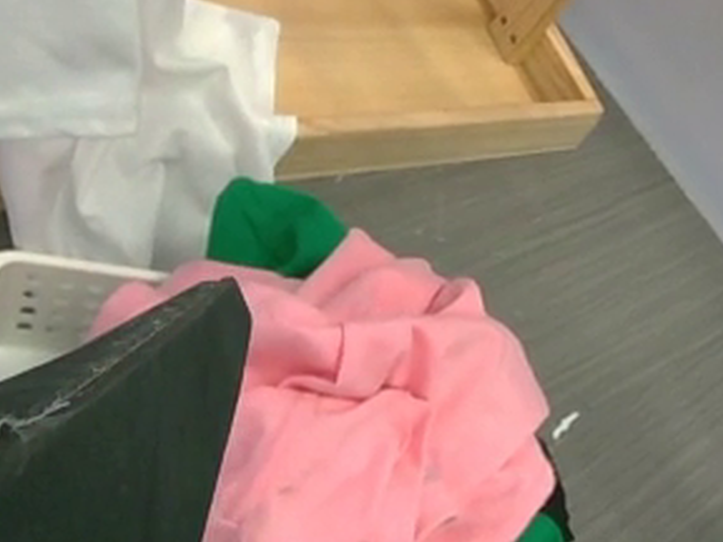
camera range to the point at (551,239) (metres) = 0.793
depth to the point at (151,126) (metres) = 0.623
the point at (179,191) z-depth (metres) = 0.635
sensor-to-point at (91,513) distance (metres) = 0.107
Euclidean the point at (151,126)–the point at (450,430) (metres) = 0.292
